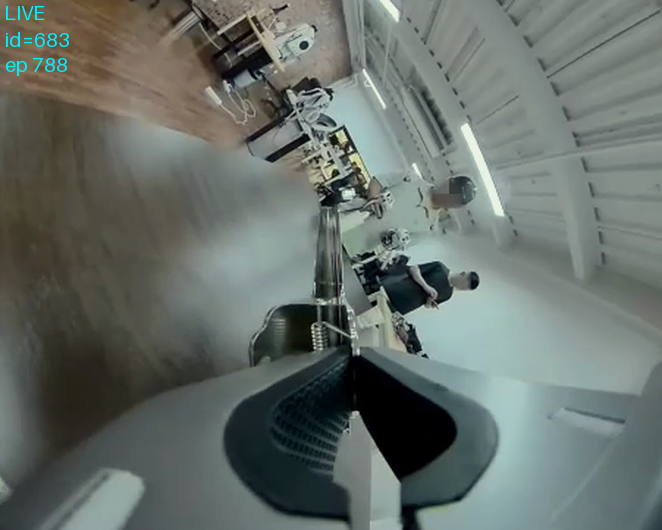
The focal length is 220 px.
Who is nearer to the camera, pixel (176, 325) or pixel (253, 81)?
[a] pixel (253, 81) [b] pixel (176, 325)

[b] pixel (176, 325)

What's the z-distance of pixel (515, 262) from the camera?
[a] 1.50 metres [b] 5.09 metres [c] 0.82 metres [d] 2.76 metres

[d] 2.76 metres

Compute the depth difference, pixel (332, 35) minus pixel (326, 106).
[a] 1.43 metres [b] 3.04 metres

[a] 1.43 metres

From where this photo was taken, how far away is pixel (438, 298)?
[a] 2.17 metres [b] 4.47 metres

[a] 2.17 metres

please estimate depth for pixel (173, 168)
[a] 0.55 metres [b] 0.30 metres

[b] 0.30 metres

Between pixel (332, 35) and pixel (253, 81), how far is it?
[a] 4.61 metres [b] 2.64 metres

[b] 2.64 metres

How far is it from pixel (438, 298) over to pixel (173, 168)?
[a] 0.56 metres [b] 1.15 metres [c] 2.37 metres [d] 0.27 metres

[c] 2.37 metres

